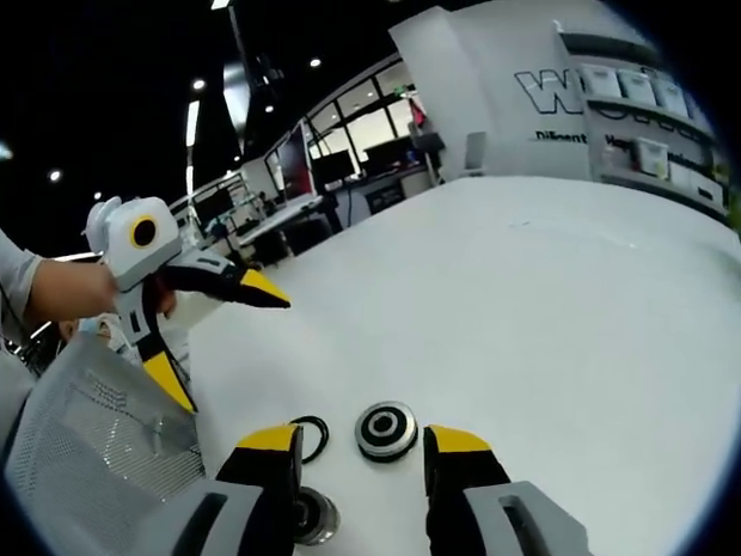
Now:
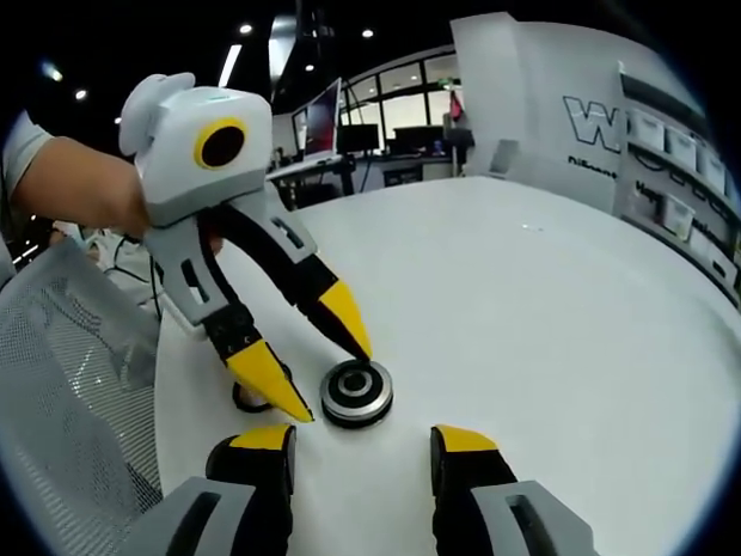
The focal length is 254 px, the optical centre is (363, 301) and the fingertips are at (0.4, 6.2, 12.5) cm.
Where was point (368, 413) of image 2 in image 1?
[398, 448]
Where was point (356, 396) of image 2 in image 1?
[386, 435]
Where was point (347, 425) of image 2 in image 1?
[381, 460]
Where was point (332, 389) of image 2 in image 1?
[365, 432]
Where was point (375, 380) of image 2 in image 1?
[400, 418]
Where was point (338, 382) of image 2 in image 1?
[369, 425]
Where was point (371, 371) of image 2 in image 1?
[394, 411]
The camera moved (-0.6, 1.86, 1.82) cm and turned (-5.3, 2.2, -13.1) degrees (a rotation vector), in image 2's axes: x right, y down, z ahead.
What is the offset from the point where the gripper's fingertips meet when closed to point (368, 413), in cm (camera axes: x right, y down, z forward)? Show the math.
In image 1: (398, 448)
Lens distortion: noticeable, but triangulation still works here
Corrected for the turn = (398, 448) rotated by (5.3, -2.2, 13.1) degrees = (357, 421)
Disparity in x = 357 - 368 = -11 px
Pixels from centre = 357 - 363 = -6 px
Depth = (focal length * move right - pixels from centre * move ahead) / disparity = (254 * (-0.6) - (-6) * 1.82) / (-11) = (-152.4 - (-10.92)) / (-11) = -141.48 / (-11) = 12.9 cm
Right of the camera: about 0.2 cm
Down from the camera: about 6.1 cm
Offset = (right, down, depth) - fingertips = (0.2, 6.1, 12.9) - (0.4, 6.2, 12.5) = (-0.2, -0.1, 0.4) cm
Between the fingers? yes
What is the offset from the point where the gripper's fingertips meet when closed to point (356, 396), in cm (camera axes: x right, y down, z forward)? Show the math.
In image 1: (386, 435)
Lens distortion: too large to triangulate
Depth by eye: about 13.2 cm
Right of the camera: about -0.4 cm
Down from the camera: about 5.2 cm
Offset = (right, down, depth) - fingertips = (-0.4, 5.2, 13.2) - (0.4, 6.2, 12.5) = (-0.8, -1.0, 0.7) cm
Between the fingers? maybe
